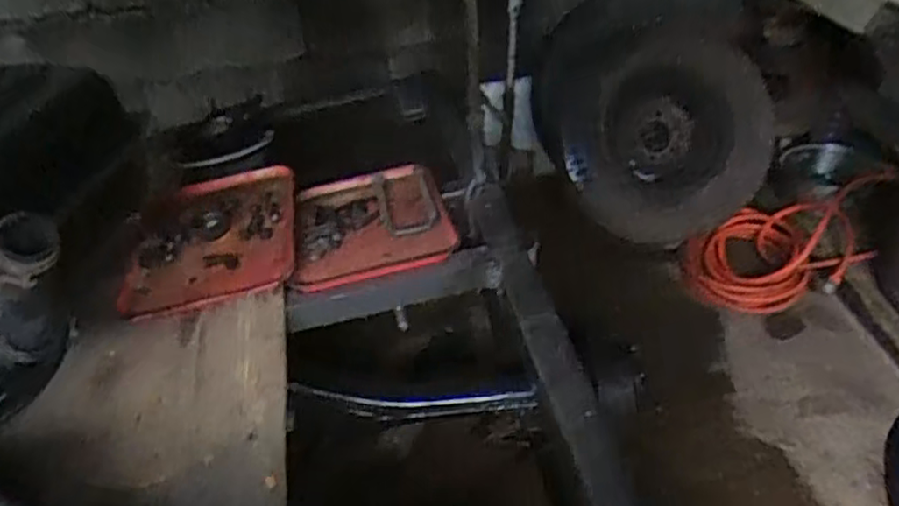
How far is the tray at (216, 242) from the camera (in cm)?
127.5
